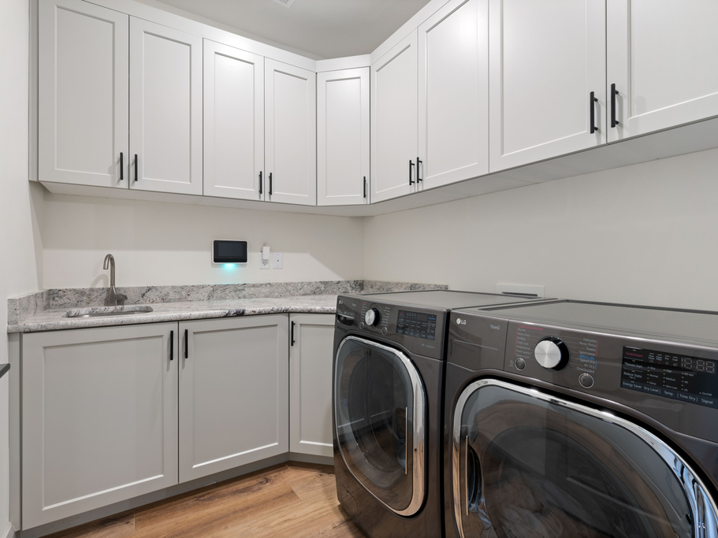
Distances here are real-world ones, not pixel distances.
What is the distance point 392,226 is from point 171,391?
1.69 meters

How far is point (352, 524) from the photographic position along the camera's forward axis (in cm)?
163

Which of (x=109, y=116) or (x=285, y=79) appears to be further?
(x=285, y=79)

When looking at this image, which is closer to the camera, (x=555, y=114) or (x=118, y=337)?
(x=555, y=114)

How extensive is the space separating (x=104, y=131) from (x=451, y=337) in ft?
6.15

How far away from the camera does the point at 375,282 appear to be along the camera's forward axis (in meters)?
2.79

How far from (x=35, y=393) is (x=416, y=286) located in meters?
1.93

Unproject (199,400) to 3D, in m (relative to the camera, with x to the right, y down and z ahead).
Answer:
(-0.77, 0.64, 1.81)

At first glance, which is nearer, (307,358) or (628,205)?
(628,205)

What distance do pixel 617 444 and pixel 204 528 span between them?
1640 millimetres

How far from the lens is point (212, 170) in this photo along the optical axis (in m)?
2.06

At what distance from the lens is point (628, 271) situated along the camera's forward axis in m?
1.40

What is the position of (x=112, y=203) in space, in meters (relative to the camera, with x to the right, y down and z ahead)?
(-1.39, -0.37, 2.10)

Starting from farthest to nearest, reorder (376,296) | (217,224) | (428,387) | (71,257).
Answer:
(217,224) > (71,257) > (376,296) > (428,387)

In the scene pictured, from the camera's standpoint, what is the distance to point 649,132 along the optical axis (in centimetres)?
106

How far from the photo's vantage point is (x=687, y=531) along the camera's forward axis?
26.6 inches

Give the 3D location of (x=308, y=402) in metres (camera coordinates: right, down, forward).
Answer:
(-0.28, 0.74, 2.06)

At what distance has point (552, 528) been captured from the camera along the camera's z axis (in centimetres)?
89

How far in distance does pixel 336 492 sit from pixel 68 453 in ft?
3.89

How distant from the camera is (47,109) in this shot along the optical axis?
1.70 meters

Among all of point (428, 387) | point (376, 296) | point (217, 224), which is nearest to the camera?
point (428, 387)

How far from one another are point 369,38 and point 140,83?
1.48 metres

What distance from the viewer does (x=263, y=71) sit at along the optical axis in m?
2.20
